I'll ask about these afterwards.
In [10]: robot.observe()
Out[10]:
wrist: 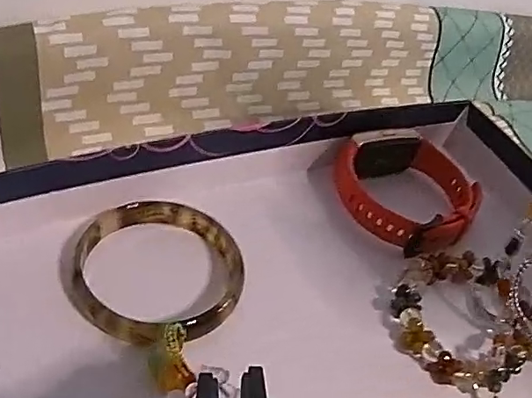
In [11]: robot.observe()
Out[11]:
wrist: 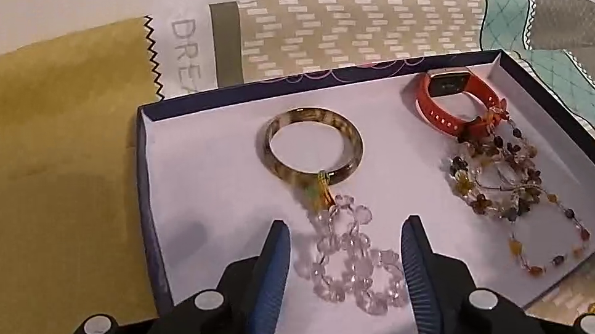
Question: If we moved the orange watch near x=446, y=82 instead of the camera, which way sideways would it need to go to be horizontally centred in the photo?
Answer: left

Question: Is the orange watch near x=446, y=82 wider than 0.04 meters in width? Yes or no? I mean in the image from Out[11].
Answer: yes

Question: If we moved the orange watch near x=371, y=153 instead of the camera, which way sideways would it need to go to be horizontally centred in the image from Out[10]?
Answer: left

